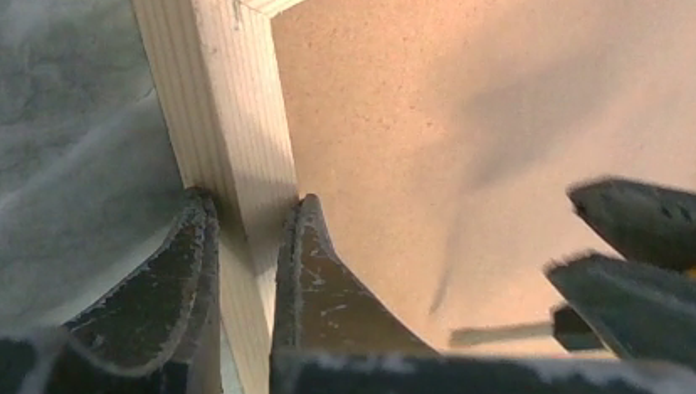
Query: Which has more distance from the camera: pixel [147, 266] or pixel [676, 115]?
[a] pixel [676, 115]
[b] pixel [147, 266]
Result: a
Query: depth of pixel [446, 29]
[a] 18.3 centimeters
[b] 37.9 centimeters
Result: a
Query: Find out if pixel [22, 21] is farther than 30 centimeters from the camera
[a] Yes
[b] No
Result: b
